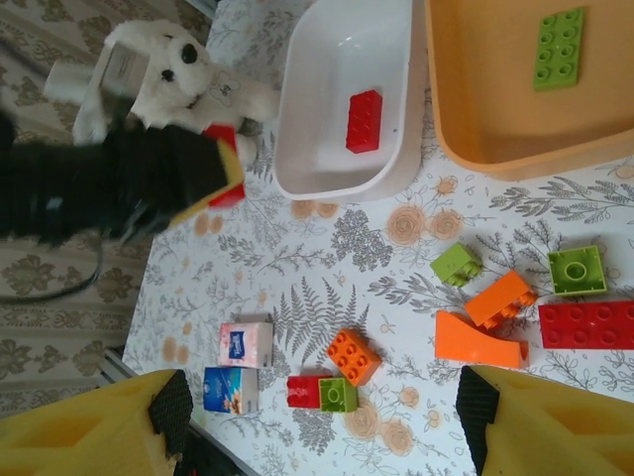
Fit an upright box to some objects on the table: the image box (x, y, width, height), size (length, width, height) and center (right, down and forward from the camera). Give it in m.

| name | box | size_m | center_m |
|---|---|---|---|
| pink tissue pack | [218, 322, 55, 47] | [0.066, 0.052, 0.029] | [-0.083, 0.131, 0.476] |

